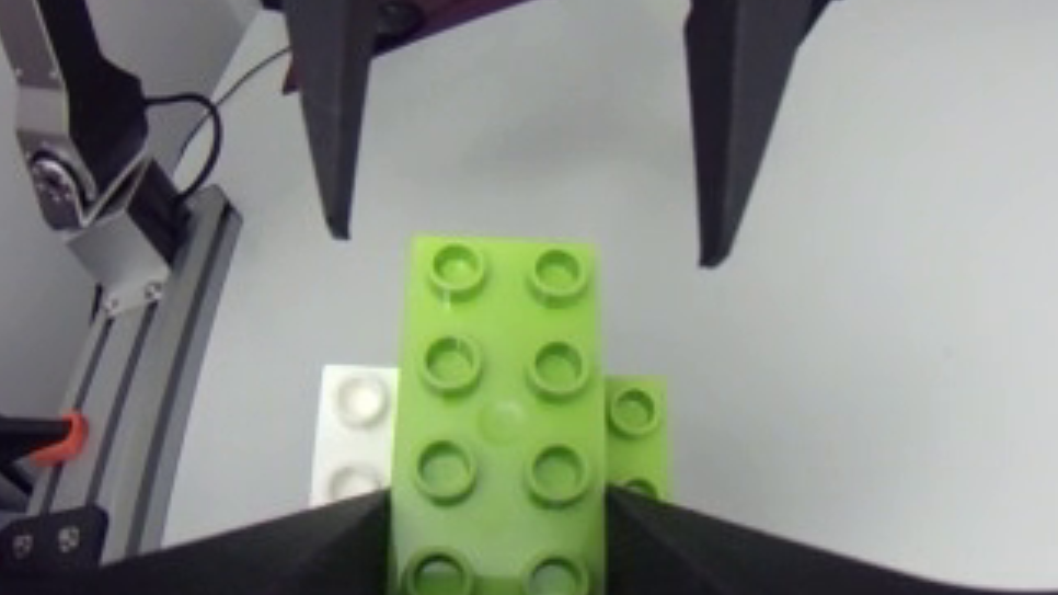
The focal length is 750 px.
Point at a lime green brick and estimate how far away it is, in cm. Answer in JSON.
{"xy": [504, 396], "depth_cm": 11.8}
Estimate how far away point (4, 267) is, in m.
1.38
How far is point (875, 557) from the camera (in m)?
0.24
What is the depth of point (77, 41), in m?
0.35
